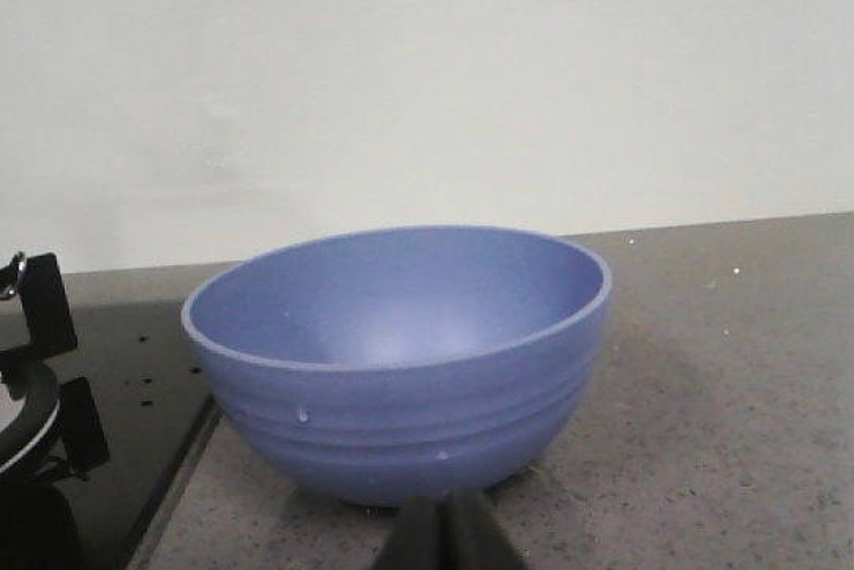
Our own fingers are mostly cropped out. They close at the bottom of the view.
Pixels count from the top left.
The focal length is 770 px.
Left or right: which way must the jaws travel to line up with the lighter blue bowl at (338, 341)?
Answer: left
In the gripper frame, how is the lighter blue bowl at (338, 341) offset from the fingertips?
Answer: left 45 mm; down 48 mm; forward 217 mm
